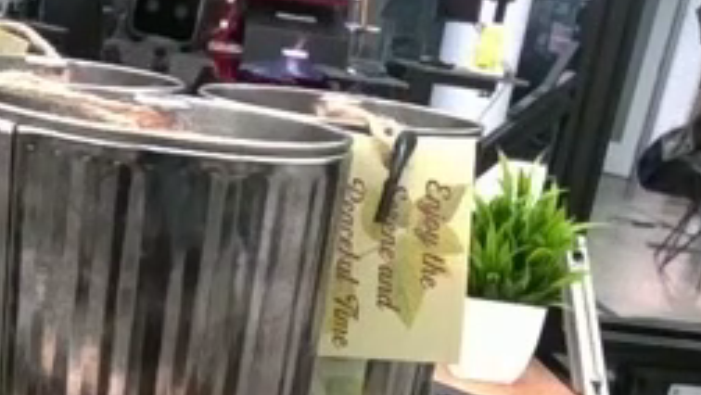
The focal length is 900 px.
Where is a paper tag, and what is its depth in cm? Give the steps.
Location: (396, 279)
Edge pixels: (390, 361), (404, 172)
Apparent size = √((404 − 390)² + (361 − 172)²) = 190 px
Actual size ≈ 4.4 cm
Distance = focal length × actual size / apparent size = 900 × 4.4 / 190 = 20.8 cm
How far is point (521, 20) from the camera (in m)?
3.92
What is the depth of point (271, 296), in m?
0.16
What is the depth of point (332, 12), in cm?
365.6
